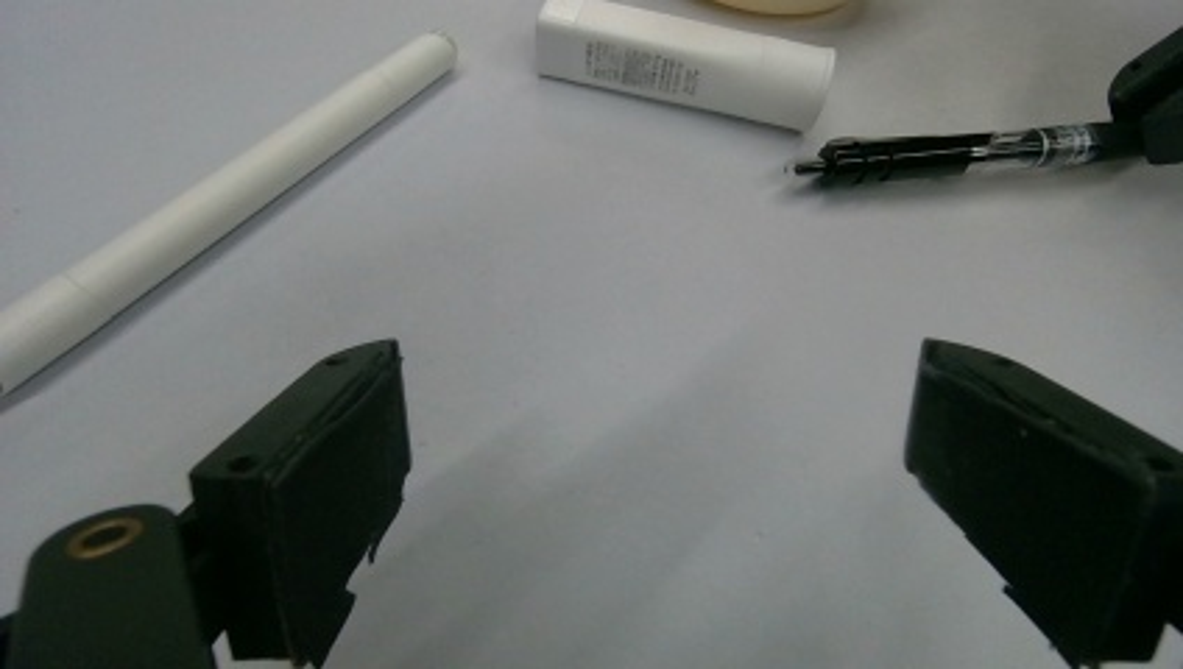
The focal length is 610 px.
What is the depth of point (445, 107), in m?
0.18
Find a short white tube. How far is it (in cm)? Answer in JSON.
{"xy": [684, 59], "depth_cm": 17.8}
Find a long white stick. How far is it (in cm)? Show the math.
Location: (210, 210)
Edges: (201, 182), (233, 227)
Size in pixels = sqrt((233 - 201)**2 + (227 - 182)**2) = 55 px
True size ~ 1.3 cm
Distance = focal length * true size / size in pixels = 610 * 1.3 / 55 = 14.4 cm
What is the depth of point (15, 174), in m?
0.15
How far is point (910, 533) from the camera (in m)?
0.13
